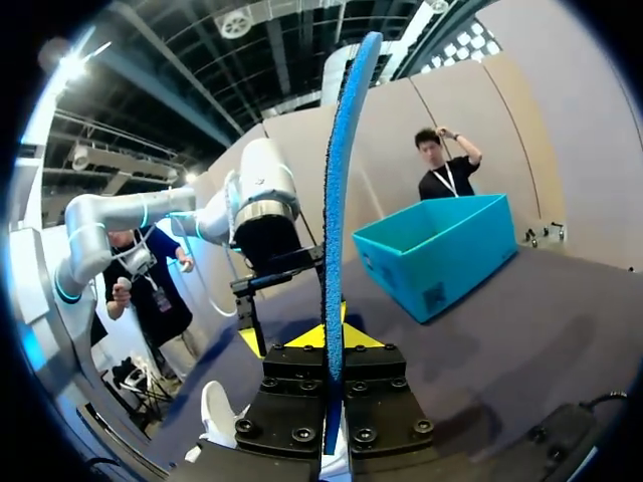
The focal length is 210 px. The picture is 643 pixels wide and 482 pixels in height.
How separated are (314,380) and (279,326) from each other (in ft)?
1.827

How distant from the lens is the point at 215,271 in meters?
1.879

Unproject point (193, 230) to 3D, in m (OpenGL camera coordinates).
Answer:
(-0.435, 0.051, -0.540)

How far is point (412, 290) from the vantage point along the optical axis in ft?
1.093

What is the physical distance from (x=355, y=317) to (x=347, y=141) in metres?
0.444

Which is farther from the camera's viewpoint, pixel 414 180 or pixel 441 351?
pixel 414 180

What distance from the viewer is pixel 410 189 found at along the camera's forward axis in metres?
1.729

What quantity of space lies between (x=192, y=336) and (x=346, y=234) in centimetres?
138.6

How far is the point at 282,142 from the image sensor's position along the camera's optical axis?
4.935 ft

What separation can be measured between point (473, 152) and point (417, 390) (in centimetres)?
152.2

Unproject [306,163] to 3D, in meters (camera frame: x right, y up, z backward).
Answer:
(-0.232, 0.670, -1.590)

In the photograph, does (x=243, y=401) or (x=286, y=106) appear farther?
(x=286, y=106)

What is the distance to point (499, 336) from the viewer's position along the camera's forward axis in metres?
0.216

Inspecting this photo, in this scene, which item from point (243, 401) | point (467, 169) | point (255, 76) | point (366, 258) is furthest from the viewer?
point (255, 76)

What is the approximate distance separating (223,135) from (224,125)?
30.9cm

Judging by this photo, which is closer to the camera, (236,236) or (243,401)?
(236,236)

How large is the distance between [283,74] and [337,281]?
5636 mm

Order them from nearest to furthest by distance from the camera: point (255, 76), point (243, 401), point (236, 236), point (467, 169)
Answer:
point (236, 236) → point (243, 401) → point (467, 169) → point (255, 76)

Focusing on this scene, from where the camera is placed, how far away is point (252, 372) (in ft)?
1.279

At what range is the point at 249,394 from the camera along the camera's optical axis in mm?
316

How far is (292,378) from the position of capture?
71mm

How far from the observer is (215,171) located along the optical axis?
1.677m

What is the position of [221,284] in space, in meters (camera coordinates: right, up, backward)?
(-1.160, -0.382, -1.902)
